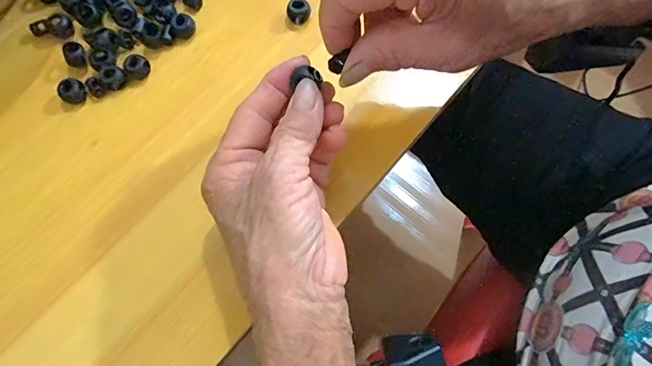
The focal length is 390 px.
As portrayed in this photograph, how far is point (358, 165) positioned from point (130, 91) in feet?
0.574

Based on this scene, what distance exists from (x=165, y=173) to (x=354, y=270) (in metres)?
0.513

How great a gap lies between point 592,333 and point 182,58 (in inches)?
13.13

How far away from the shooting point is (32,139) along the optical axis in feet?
0.921

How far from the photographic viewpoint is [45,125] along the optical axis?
0.284 meters

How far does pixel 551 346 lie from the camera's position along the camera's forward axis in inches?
10.22

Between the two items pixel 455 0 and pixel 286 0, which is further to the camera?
pixel 286 0

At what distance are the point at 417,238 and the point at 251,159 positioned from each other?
1.947 feet

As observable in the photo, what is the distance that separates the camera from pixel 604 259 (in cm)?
26.5

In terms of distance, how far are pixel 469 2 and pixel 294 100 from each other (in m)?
0.091

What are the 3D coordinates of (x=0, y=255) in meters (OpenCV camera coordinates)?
(-0.208, 0.046, 0.252)

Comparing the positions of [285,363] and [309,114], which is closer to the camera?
[285,363]

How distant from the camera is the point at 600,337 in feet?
0.779

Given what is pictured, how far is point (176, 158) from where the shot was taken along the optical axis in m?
0.277

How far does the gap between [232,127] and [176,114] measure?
96mm

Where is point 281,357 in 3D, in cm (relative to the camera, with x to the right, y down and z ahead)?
(-1.9, 7.6, 17.1)

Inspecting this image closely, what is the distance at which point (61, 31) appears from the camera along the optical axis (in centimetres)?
29.9

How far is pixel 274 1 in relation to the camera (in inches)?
12.23

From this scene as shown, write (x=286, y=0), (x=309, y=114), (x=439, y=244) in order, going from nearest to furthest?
(x=309, y=114), (x=286, y=0), (x=439, y=244)

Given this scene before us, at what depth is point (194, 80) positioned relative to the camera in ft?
0.954

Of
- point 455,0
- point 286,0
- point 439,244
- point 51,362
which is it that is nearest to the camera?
point 455,0

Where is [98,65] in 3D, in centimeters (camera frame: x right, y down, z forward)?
(-16.4, -8.5, 28.5)

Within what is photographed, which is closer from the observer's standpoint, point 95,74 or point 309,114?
point 309,114
